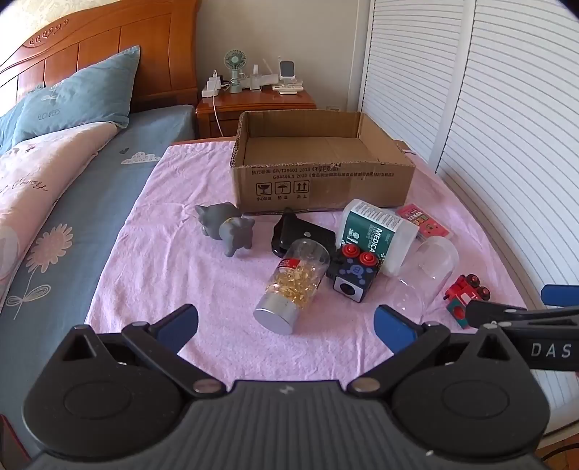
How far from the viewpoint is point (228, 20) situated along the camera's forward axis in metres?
0.94

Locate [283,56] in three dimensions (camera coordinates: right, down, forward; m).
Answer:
(-0.009, -0.932, 1.116)

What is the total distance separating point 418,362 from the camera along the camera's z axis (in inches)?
2.62

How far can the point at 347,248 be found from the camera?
289 millimetres

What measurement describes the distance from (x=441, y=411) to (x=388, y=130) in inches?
48.12

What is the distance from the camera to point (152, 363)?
0.221ft

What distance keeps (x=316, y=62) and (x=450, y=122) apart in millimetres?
864

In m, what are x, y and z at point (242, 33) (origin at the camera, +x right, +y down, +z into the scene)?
(-0.205, -1.009, 0.998)

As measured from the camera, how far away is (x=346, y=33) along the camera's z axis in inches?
41.12

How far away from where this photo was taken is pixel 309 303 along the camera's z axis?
27.0 centimetres

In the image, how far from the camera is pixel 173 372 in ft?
0.21

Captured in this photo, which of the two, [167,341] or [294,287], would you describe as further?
[294,287]

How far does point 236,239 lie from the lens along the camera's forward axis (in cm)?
29.5

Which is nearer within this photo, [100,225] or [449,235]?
[449,235]

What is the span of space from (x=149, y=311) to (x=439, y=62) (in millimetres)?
960

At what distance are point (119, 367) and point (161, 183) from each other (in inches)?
16.83

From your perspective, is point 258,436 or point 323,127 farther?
point 323,127

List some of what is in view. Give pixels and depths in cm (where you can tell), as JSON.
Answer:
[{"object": "small green desk fan", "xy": [234, 69], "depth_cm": 99.5}, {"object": "glossy wooden nightstand", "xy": [253, 105], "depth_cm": 93.8}, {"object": "pink floral quilt", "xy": [40, 174]}, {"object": "teal-blue pillow", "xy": [76, 98], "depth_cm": 71.0}]
